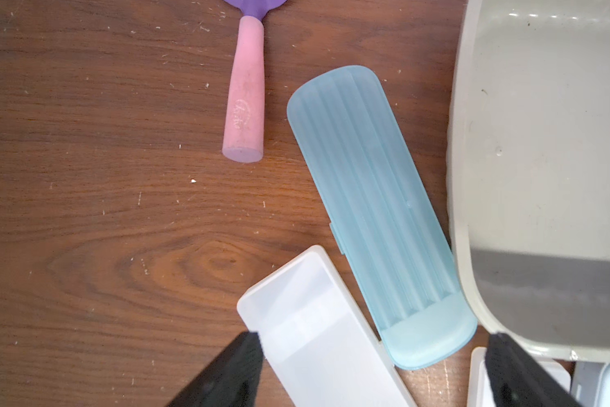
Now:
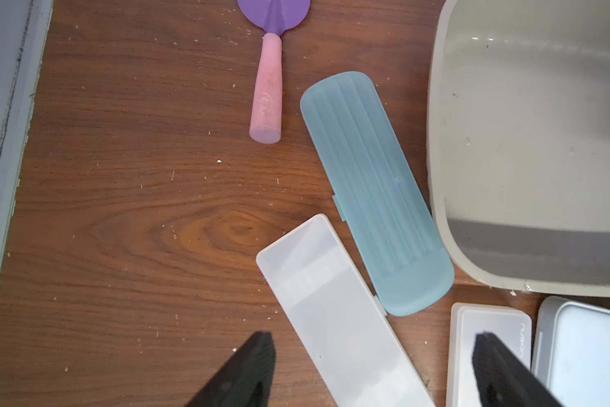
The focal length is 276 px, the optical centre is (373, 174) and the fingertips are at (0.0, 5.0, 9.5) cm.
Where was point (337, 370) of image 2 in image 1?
out of view
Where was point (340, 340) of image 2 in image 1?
[339, 396]
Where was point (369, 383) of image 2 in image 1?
out of view
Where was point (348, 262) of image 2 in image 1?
[347, 305]
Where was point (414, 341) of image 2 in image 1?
[427, 389]
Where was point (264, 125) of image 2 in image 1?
[239, 143]
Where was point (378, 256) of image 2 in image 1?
[384, 296]
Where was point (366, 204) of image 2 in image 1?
[369, 232]
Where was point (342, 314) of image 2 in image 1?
[341, 366]
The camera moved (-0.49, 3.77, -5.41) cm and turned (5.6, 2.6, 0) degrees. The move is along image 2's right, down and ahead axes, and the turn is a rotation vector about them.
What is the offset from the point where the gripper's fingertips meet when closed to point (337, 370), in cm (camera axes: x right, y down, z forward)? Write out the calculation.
Same point in image 1: out of view, so can't triangulate
Depth by eye ≈ 24.2 cm
Right of the camera ≈ -3.2 cm
Down from the camera ≈ 16.0 cm
From the fingertips = (right, down, depth) - fingertips = (-3.2, 16.0, 24.2) - (0.0, 5.0, 9.5) = (-3.2, 11.0, 14.7) cm
Between the fingers? no
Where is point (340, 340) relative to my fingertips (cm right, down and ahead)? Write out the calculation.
Same point in image 1: (339, 396)
Lens distortion: small
Corrected for the turn = (339, 396) rotated by (-5.6, -2.6, 0) degrees = (322, 446)
Disparity in y = 446 - 340 = 106 px
Pixels from centre = 446 - 174 = 272 px
Depth = (focal length · move down - pixels from centre · move ahead) / disparity = (276 · 3.77 - 272 · (-5.41)) / 106 = (1040.52 - (-1471.52)) / 106 = 2512.04 / 106 = 23.7 cm
Right of the camera ≈ -2.8 cm
Down from the camera ≈ 13.3 cm
From the fingertips = (right, down, depth) - fingertips = (-2.8, 13.3, 23.7) - (0.0, 5.0, 9.5) = (-2.8, 8.3, 14.2) cm
Between the fingers? no
